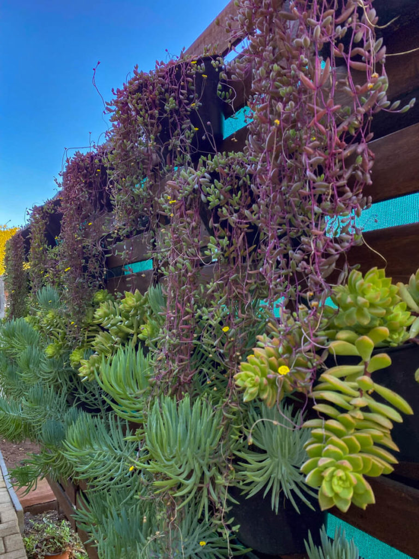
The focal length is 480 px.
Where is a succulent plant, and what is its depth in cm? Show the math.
Location: (351, 423)
Edges: (341, 509), (373, 328)
Size in pixels = √((373 − 341)² + (509 − 328)²) = 184 px
True size ≈ 22.4 cm
Distance from the camera = focal length × true size / size in pixels = 480 × 22.4 / 184 = 58.4 cm
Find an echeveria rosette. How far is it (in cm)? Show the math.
Location: (276, 366)
Edges: (245, 401), (302, 329)
Size in pixels = √((302 − 245)² + (401 − 329)²) = 92 px
True size ≈ 12.3 cm
Distance from the camera = focal length × true size / size in pixels = 480 × 12.3 / 92 = 64.2 cm
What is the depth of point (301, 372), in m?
0.64
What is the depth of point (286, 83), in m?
0.72
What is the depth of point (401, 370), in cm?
63.9
